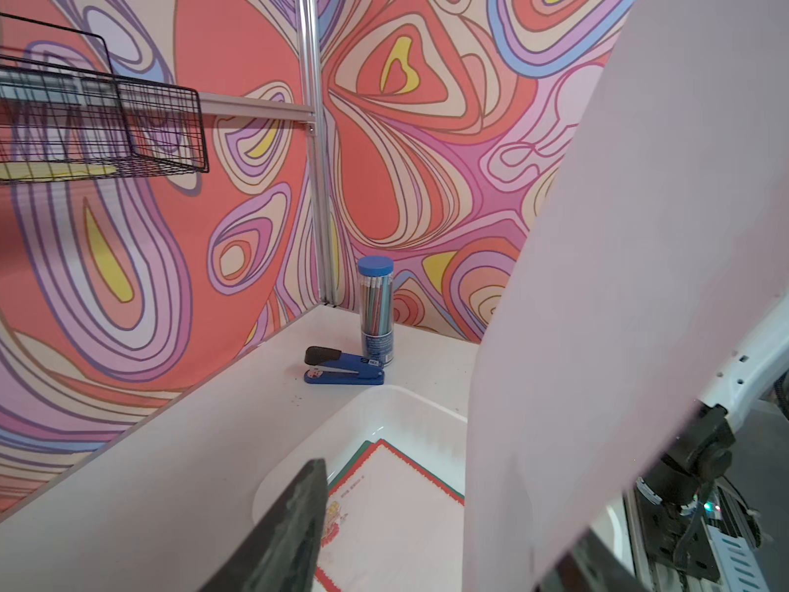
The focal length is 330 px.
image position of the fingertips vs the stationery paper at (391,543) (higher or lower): Higher.
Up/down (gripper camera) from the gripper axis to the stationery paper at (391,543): Down.
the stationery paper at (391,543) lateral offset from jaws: 1.2 inches left.
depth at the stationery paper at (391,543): 15.0 inches.
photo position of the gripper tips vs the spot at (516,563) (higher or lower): Higher.
